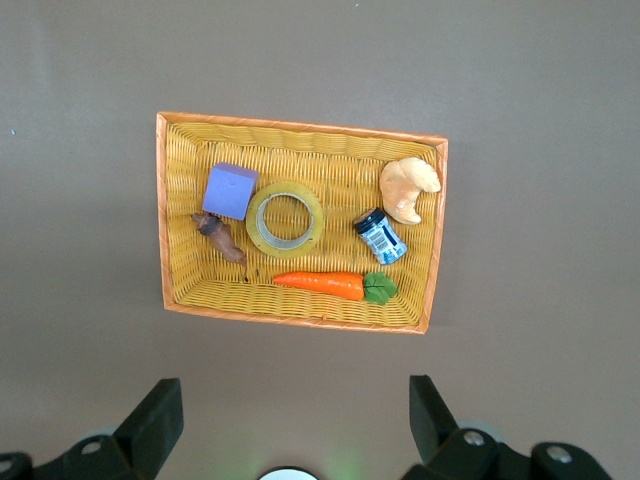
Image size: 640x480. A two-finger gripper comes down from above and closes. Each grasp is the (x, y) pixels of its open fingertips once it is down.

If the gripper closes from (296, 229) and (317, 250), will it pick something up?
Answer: Yes

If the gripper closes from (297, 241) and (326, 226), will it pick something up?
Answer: No

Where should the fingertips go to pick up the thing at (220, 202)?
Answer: [[269, 176], [276, 205]]

